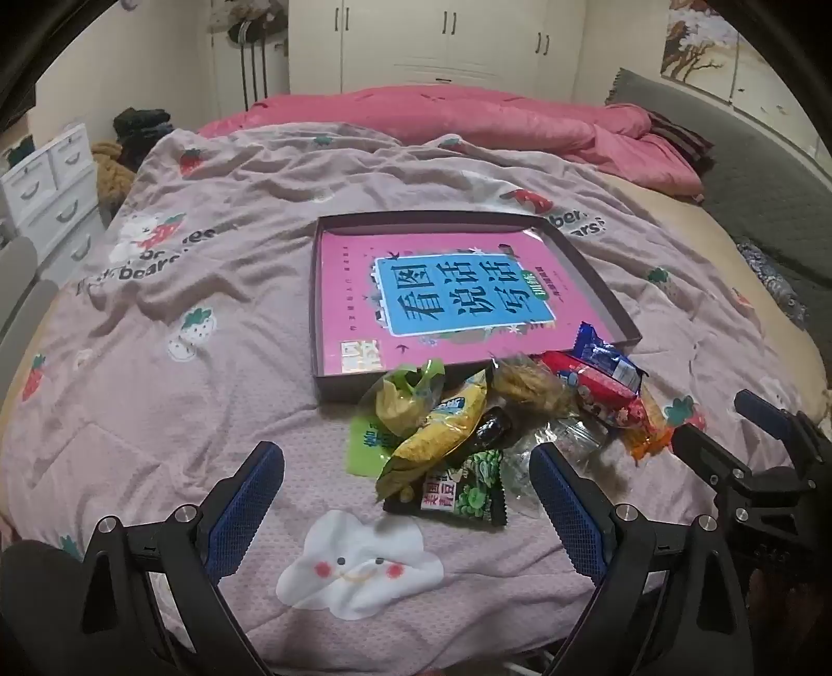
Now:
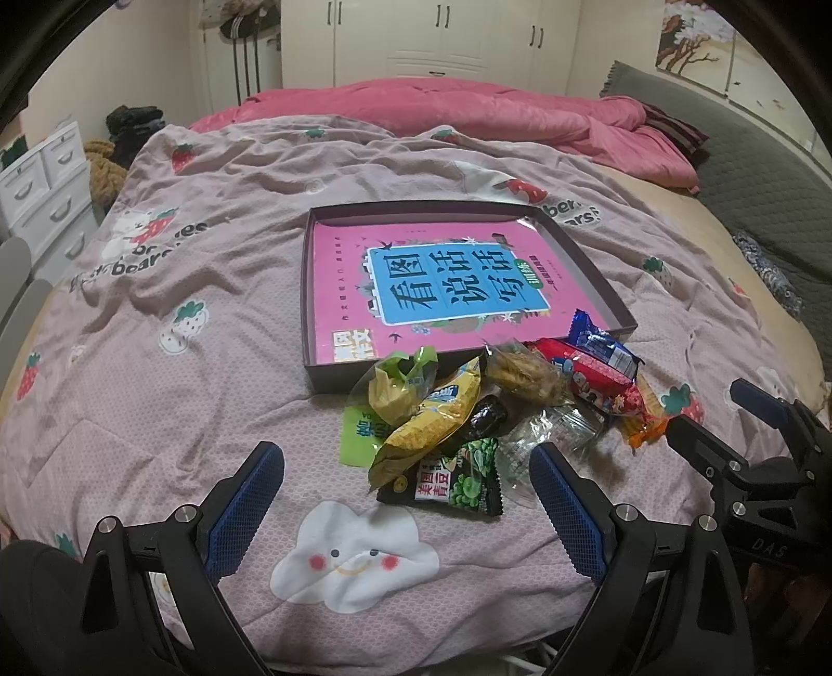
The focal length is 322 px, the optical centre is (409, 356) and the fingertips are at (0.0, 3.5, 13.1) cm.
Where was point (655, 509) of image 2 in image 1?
[656, 518]
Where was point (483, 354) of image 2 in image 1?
[489, 367]
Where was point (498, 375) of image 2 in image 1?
[504, 388]
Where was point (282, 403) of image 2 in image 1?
[290, 413]
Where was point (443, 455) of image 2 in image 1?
[449, 467]
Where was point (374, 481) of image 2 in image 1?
[381, 491]
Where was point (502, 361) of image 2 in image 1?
[508, 374]
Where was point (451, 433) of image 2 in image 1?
[457, 445]
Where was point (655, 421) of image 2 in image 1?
[659, 433]
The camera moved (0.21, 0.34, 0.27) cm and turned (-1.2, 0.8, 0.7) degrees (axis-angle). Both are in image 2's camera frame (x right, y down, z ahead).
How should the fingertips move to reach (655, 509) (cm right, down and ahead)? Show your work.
Match in image 1: (656, 518)
Lens distortion: too large to triangulate
Depth ≈ 17.3 cm
Right of the camera ≈ 19.0 cm
Down from the camera ≈ 11.8 cm
Offset = (right, down, depth) − fingertips = (19.0, 11.8, 17.3) − (0.0, 3.5, 13.1) = (19.0, 8.3, 4.2) cm
Between the fingers? no
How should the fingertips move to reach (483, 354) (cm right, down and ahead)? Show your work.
Match in image 1: (489, 367)
Lens distortion: small
With the camera's turn undone = (489, 367) rotated by (1.2, -0.8, -0.7) degrees = (484, 359)
Disparity in y = 359 − 354 = 5 px, too small to triangulate
Depth ≈ 21.8 cm
Right of the camera = (x − centre x) × depth / focal length = (483 − 409) × 21.8 / 322 = 5.0 cm
Down from the camera = (y − centre y) × depth / focal length = (354 − 356) × 21.8 / 322 = -0.1 cm
Offset = (right, down, depth) − fingertips = (5.0, -0.1, 21.8) − (0.0, 3.5, 13.1) = (5.0, -3.6, 8.7) cm
Between the fingers? no
